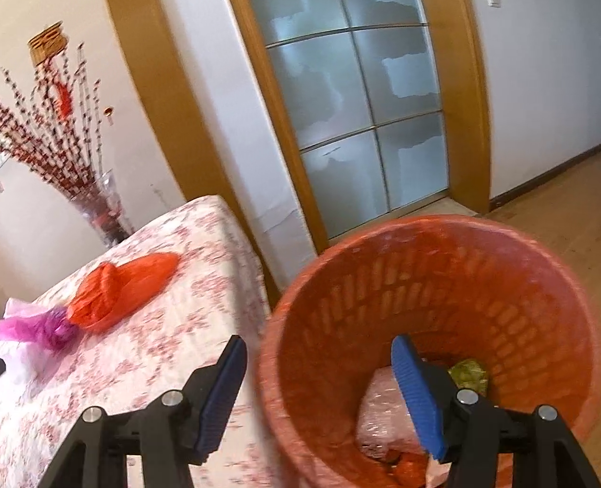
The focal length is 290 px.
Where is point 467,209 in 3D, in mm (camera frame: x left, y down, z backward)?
(-973, -225, -1517)

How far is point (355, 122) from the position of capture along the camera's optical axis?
4.282 feet

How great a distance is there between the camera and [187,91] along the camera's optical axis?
0.77 m

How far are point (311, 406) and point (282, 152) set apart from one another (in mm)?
874

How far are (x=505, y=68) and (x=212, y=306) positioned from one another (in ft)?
5.56

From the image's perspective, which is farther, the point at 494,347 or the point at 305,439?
the point at 494,347

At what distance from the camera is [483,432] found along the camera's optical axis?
0.05m

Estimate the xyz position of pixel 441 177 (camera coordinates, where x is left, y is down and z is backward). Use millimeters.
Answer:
(-845, -423, -1602)

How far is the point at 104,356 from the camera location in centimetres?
25.7

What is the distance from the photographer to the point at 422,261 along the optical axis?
30.9 cm

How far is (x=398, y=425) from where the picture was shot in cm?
28.4

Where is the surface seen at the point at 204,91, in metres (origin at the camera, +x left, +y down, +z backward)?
(0.308, -0.487, -0.803)

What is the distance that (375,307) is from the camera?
13.19 inches

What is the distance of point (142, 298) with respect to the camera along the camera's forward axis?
310 mm

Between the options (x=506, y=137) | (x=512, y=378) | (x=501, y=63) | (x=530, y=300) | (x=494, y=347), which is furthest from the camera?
(x=506, y=137)

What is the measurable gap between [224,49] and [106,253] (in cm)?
68.9

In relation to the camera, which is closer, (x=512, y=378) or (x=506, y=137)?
(x=512, y=378)

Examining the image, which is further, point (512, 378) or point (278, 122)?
point (278, 122)

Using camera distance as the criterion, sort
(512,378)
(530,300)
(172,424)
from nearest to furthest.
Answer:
(172,424), (530,300), (512,378)

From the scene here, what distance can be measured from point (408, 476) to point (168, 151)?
1.00 m

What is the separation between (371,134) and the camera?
135.8cm

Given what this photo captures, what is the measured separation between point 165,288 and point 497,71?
1638mm

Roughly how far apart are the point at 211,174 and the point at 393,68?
1.03 m
